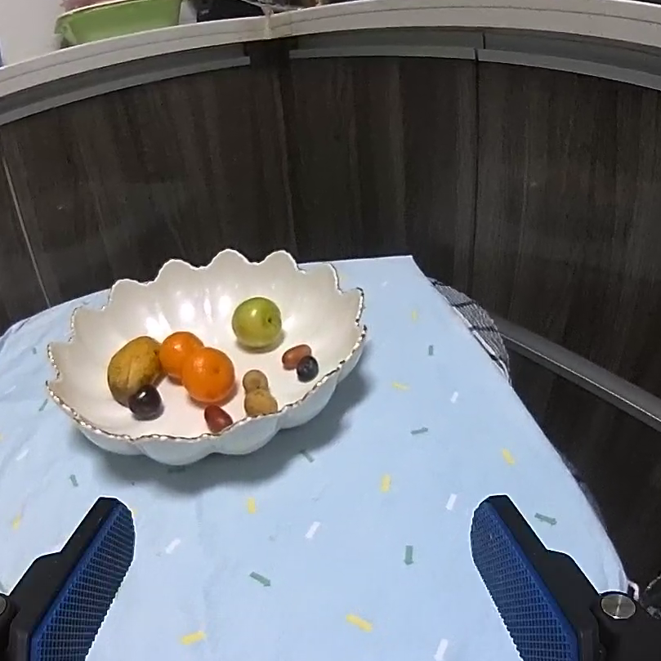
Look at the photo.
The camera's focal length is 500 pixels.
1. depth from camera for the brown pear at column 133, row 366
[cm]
43.7 cm
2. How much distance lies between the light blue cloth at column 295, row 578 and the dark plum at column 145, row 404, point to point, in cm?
20.1 cm
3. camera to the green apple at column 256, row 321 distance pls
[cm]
47.0 cm
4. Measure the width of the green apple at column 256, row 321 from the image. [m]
0.047 m
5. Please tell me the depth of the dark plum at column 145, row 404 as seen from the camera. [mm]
414 mm
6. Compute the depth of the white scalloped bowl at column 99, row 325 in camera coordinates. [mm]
480 mm
